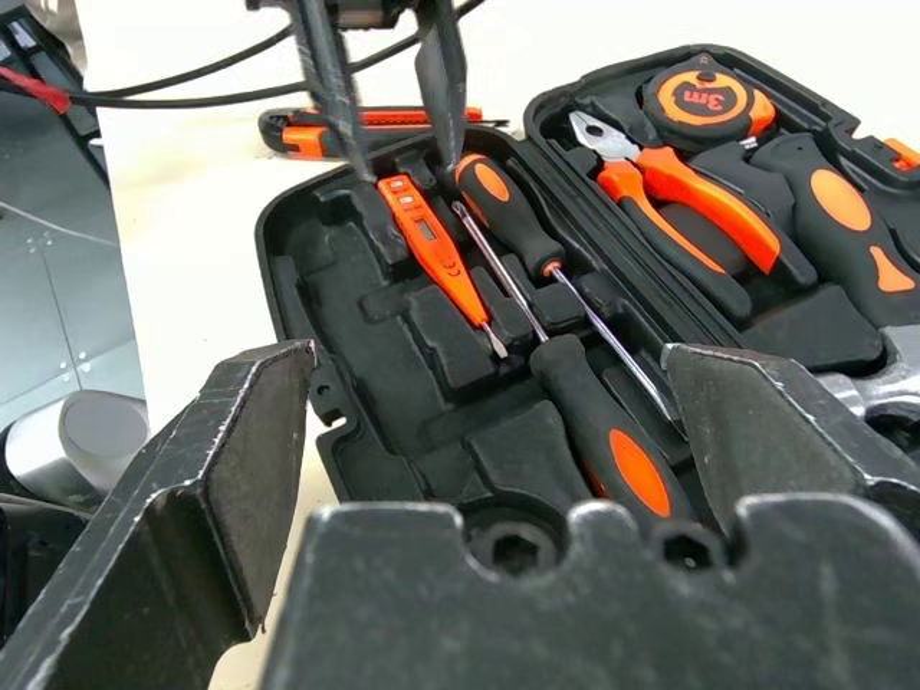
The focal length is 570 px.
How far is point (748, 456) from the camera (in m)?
0.08
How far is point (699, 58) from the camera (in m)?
0.31
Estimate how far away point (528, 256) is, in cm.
25.3
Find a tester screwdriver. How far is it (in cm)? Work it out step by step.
Position in the image: (431, 242)
Endpoints: (429, 275), (462, 258)
Size in the image = √((462 − 429)² + (275 − 258)²) = 37 px
Actual size ≈ 1.7 cm
Distance from the camera = focal length × actual size ÷ size in the image = 570 × 1.7 ÷ 37 = 26.2 cm
